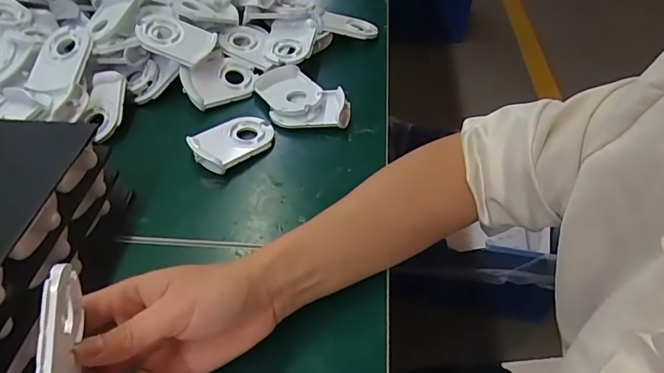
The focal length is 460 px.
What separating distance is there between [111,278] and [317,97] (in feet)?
0.870

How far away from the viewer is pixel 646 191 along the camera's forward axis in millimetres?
231

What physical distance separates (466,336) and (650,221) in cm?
117.6

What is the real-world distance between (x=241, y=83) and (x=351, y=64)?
162 millimetres

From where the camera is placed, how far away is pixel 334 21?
2.051 ft

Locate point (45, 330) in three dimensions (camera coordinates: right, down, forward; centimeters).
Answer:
(-13.2, 6.6, 21.4)

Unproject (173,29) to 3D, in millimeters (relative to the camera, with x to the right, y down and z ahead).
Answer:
(-185, -184, 538)

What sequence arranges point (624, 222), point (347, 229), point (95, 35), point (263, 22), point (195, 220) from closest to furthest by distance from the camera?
point (624, 222) < point (347, 229) < point (195, 220) < point (95, 35) < point (263, 22)

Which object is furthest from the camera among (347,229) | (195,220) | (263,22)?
(263,22)

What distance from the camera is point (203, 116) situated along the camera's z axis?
1.707ft

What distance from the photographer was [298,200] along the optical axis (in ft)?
1.377

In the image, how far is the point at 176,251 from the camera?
0.390 metres

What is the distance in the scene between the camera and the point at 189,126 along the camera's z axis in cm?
50.9

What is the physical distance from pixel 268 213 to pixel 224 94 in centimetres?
18.1

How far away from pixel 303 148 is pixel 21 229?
0.842 ft

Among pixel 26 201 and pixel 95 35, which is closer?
pixel 26 201

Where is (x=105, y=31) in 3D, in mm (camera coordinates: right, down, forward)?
(-257, -176, 522)

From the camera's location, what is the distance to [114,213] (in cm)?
41.1

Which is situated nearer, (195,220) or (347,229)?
(347,229)

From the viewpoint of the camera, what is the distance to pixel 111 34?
53.5cm

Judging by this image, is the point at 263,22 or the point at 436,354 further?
the point at 436,354

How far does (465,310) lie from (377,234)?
104.4cm

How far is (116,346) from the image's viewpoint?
25.4cm
